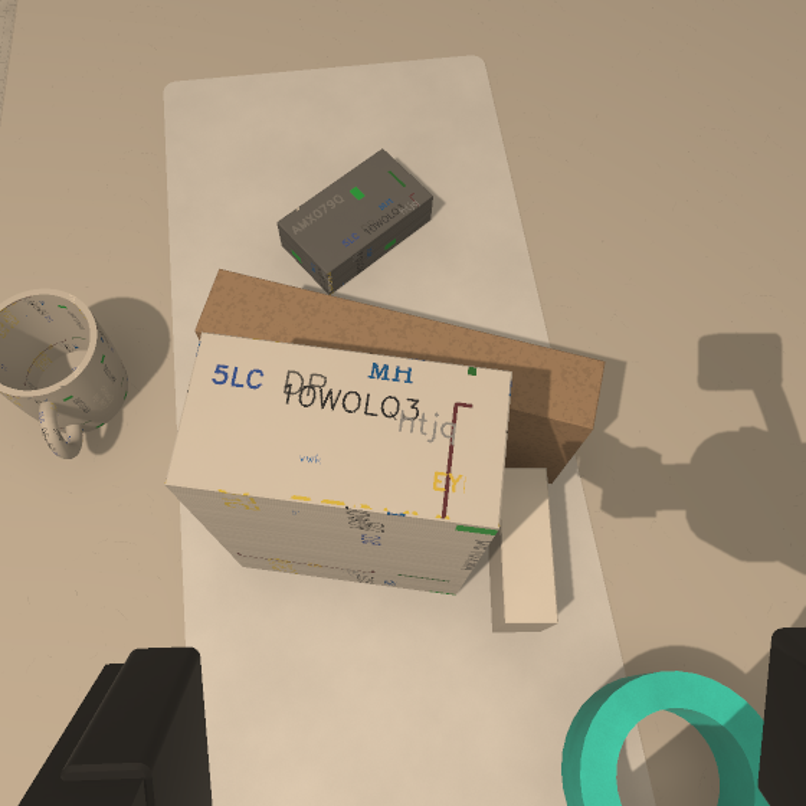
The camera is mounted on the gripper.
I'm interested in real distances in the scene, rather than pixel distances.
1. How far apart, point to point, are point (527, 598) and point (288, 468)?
19.4 centimeters
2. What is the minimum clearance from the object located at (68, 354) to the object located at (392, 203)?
14.4 centimeters
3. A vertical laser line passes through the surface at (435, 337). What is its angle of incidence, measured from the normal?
0 deg
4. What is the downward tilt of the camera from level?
69 deg
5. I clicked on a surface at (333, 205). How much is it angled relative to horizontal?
0 deg
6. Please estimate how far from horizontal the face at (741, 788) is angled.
90 deg
